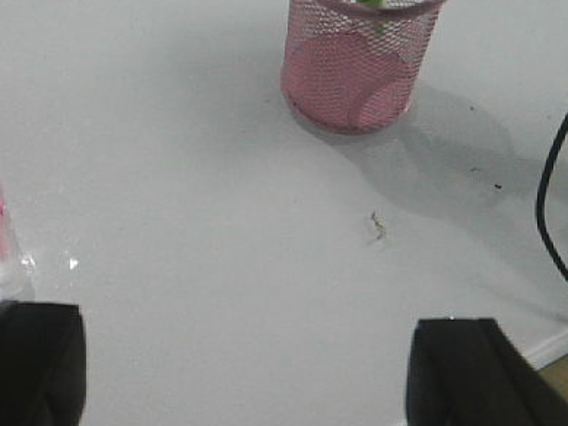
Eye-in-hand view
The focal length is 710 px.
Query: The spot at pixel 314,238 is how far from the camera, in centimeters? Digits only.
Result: 38.5
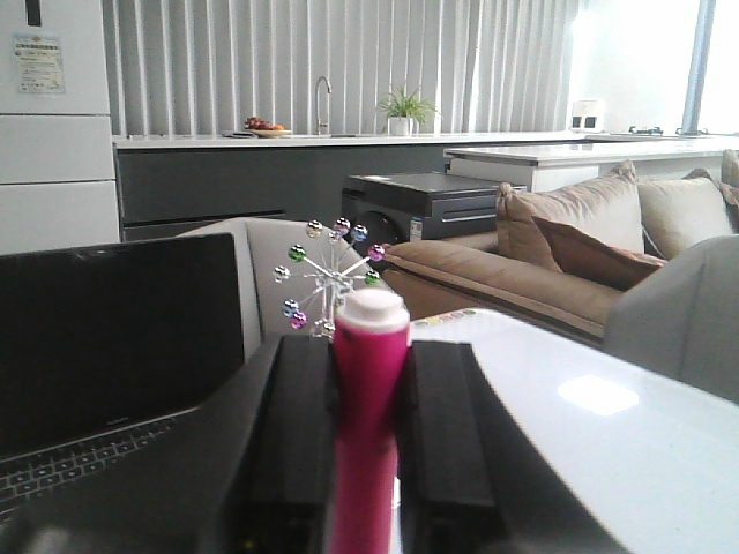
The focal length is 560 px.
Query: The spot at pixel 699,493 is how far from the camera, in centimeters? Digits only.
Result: 55.5
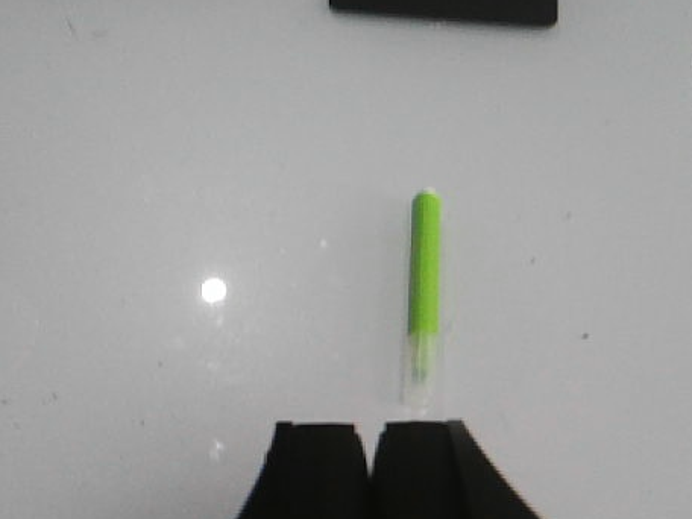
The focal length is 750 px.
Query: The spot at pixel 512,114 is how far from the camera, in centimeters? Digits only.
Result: 47.5
